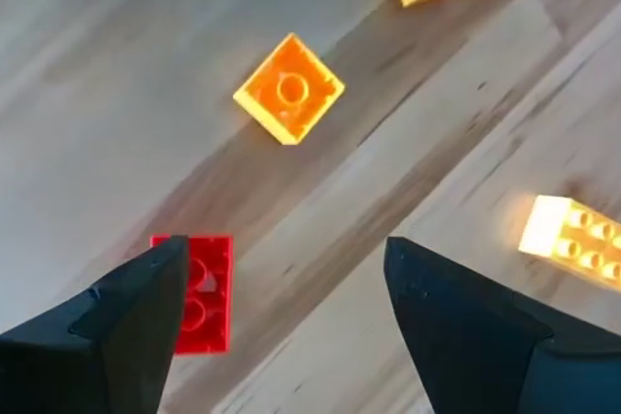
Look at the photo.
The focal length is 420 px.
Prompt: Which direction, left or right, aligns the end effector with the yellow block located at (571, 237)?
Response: right

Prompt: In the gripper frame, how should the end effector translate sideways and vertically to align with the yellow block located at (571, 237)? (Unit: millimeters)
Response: right 150 millimeters, down 42 millimeters

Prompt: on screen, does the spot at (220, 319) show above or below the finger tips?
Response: below

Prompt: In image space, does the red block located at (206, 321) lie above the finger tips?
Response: no

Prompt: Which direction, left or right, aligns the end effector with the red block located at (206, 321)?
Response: left

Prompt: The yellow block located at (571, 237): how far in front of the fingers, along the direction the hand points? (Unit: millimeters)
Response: approximately 94 millimeters

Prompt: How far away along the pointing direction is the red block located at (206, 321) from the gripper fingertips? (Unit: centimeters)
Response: approximately 4.3 centimeters

